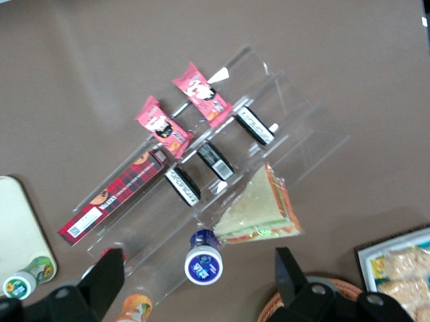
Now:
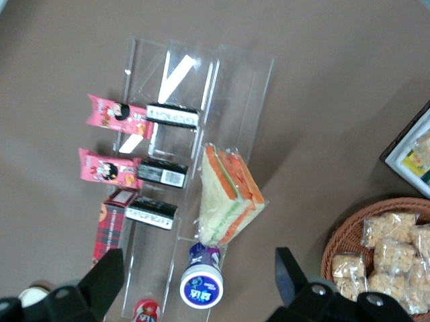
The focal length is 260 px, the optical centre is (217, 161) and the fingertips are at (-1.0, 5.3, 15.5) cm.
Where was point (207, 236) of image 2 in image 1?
[227, 229]
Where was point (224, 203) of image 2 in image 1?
[272, 214]
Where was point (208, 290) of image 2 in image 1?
[209, 271]
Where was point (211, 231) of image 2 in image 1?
[235, 228]
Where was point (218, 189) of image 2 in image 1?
[270, 202]
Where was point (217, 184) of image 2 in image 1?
[271, 197]
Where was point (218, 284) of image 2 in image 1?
[219, 270]
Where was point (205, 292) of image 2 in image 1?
[205, 271]
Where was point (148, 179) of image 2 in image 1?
[204, 158]
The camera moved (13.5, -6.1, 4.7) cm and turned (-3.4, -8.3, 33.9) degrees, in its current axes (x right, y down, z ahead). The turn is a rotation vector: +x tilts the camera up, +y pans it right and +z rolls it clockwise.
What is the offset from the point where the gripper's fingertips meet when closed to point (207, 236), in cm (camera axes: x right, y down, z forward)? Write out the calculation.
Same point in image 1: (227, 229)
Lens distortion: small
Corrected for the turn = (227, 229) rotated by (3.4, 8.3, -33.9) degrees = (295, 187)
Parallax in x = 295 - 207 = 88 px
Pixels from centre = 295 - 217 = 78 px
Depth = (focal length * move right - pixels from centre * move ahead) / parallax = (260 * 13.5 - 78 * 4.7) / 88 = (3510 - 366.6) / 88 = 3143.4 / 88 = 35.7 cm
Right of the camera ~ -1.5 cm
Down from the camera ~ 10.4 cm
From the fingertips = (right, down, depth) - fingertips = (-1.5, 10.4, 35.7) - (-1.0, 5.3, 15.5) = (-0.5, 5.1, 20.2) cm
Is that point where the fingertips would close? no
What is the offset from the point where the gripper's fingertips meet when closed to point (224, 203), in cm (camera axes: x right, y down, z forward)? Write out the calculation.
Same point in image 1: (272, 214)
Lens distortion: small
Corrected for the turn = (272, 214) rotated by (3.4, 8.3, -33.9) degrees = (327, 149)
Parallax in x = 327 - 224 = 103 px
Pixels from centre = 327 - 217 = 110 px
Depth = (focal length * move right - pixels from centre * move ahead) / parallax = (260 * 13.5 - 110 * 4.7) / 103 = (3510 - 517) / 103 = 2993 / 103 = 29.1 cm
Right of the camera = (x - centre x) * depth / focal length = (224 - 217) * 29.1 / 260 = 0.8 cm
Down from the camera = (y - centre y) * depth / focal length = (203 - 161) * 29.1 / 260 = 4.7 cm
From the fingertips = (right, down, depth) - fingertips = (0.8, 4.7, 29.1) - (-1.0, 5.3, 15.5) = (1.8, -0.6, 13.6) cm
Is that point where the fingertips would close? no
